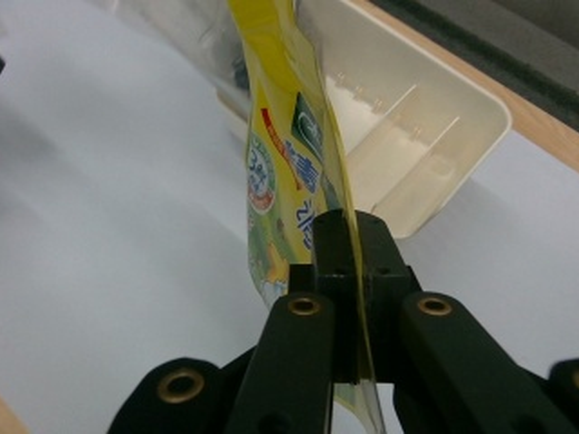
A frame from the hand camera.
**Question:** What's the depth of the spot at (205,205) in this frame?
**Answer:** Approximately 0.37 m.

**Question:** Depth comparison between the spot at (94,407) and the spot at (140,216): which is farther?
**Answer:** The spot at (140,216) is more distant.

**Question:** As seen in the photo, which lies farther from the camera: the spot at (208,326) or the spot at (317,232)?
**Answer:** The more distant is the spot at (208,326).

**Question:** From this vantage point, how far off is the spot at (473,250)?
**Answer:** About 0.35 m from the camera.

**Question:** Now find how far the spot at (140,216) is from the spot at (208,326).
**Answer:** Roughly 0.12 m in a straight line.

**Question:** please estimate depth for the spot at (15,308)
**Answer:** Maybe 0.33 m.

